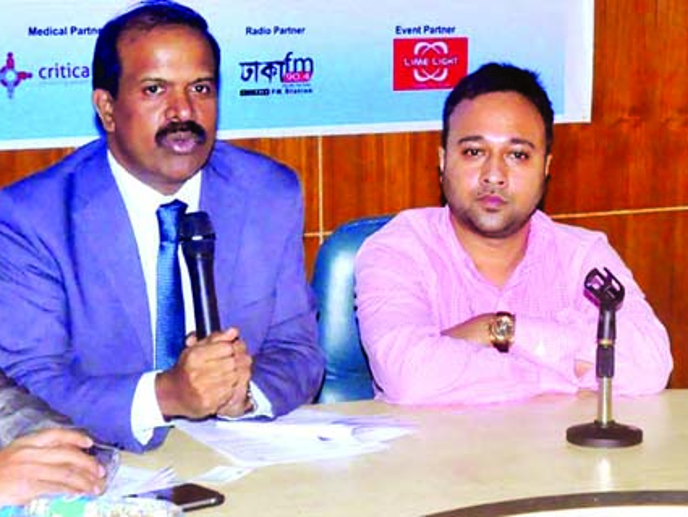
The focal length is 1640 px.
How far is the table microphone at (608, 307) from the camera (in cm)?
305.9
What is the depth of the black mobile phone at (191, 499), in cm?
270.1
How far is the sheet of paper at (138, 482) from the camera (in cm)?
282.8
